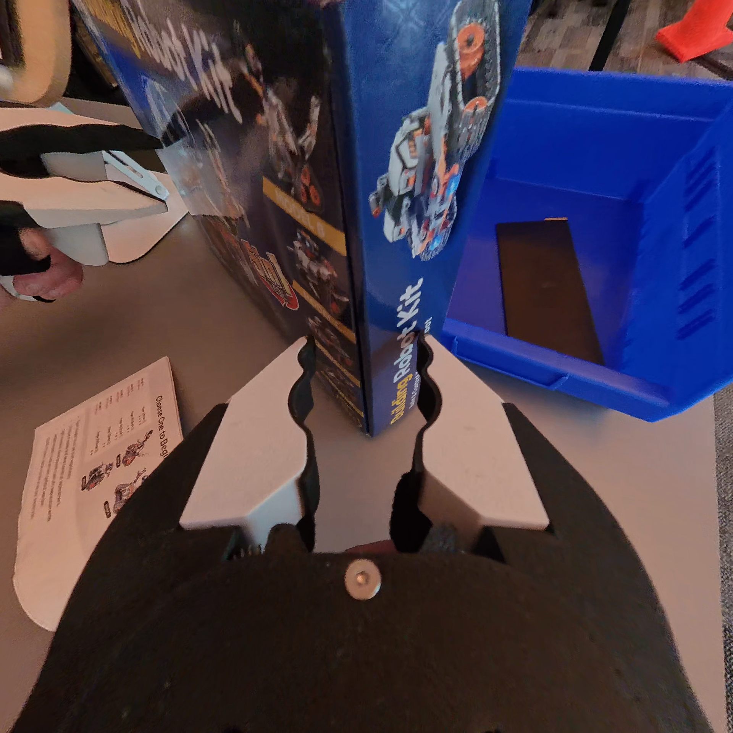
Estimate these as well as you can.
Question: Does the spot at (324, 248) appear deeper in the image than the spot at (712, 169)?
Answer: no

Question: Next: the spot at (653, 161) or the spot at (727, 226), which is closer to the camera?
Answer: Of the spot at (727, 226) and the spot at (653, 161), the one nearer the lens is the spot at (727, 226).

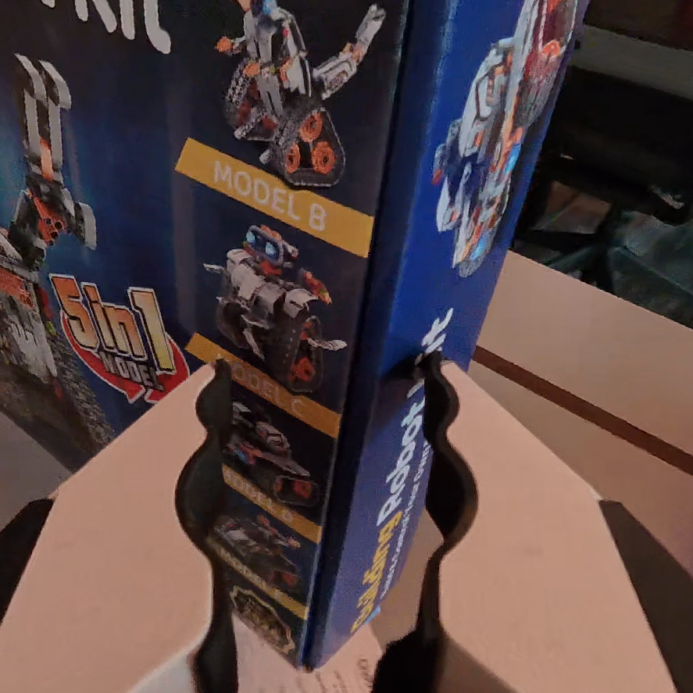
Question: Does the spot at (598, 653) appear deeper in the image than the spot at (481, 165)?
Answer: no

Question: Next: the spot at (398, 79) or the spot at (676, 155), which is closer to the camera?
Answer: Of the spot at (676, 155) and the spot at (398, 79), the one nearer the lens is the spot at (398, 79).

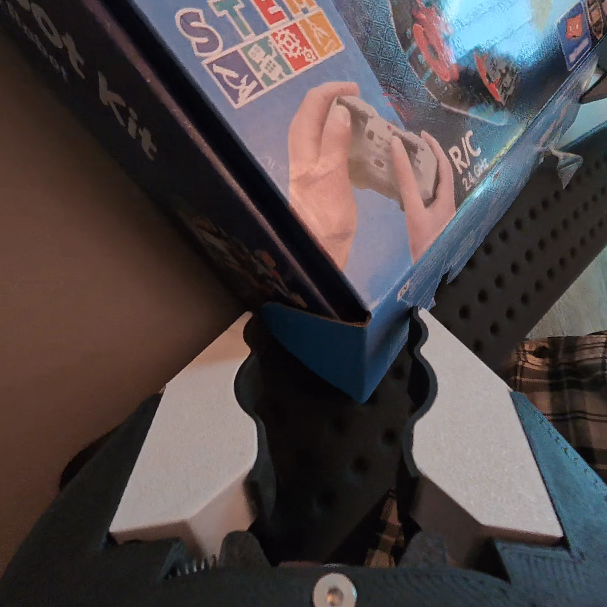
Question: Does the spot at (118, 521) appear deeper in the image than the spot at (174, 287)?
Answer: no

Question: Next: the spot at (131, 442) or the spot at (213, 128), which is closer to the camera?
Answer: Of the spot at (213, 128) and the spot at (131, 442), the one nearer the lens is the spot at (131, 442).

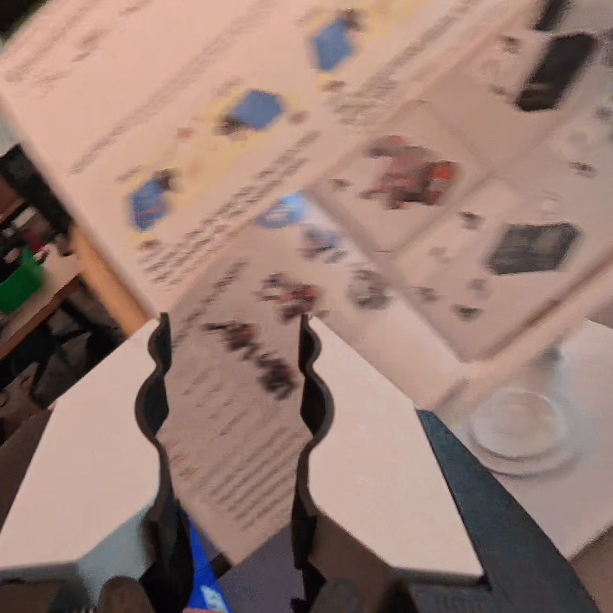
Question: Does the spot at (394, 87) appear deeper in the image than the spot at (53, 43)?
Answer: no

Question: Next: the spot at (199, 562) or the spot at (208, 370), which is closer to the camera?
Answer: Of the spot at (208, 370) and the spot at (199, 562), the one nearer the lens is the spot at (208, 370).

